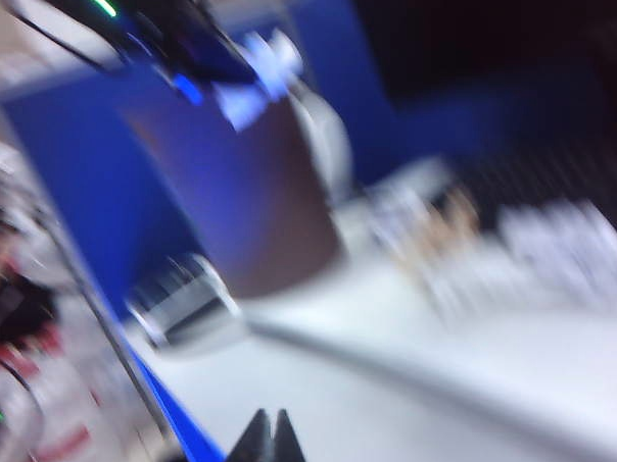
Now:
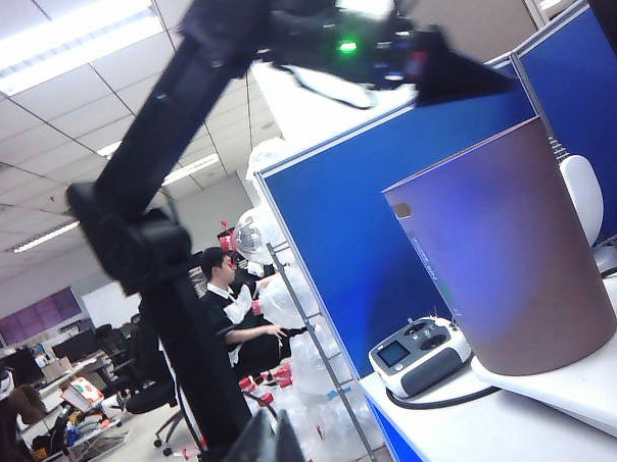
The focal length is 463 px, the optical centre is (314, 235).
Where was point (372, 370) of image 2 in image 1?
[135, 321]
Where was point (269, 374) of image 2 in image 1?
[30, 340]
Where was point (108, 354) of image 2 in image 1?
out of view
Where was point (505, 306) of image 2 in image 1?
[247, 238]
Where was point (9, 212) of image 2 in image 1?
out of view
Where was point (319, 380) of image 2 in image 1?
[91, 340]
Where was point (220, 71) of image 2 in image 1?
moved
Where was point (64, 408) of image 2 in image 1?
out of view
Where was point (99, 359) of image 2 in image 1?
out of view
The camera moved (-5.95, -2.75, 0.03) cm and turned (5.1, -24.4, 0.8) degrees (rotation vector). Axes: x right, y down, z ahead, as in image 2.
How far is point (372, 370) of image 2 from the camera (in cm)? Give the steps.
In image 1: (135, 321)
Lens distortion: small
Without the rotation = (135, 321) rotated by (-5.1, 24.4, -0.8) degrees = (341, 359)
Disparity in x = 341 - 372 = -31 px
Pixels from centre = 341 - 314 = 27 px
Depth = (focal length * move right - pixels from centre * move ahead) / disparity = (463 * (-5.95) - 27 * 0.03) / (-31) = (-2754.85 - 0.81) / (-31) = -2755.66 / (-31) = 88.9 cm
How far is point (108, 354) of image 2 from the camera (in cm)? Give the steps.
In image 1: out of view, so can't triangulate
Depth ~ 451.5 cm
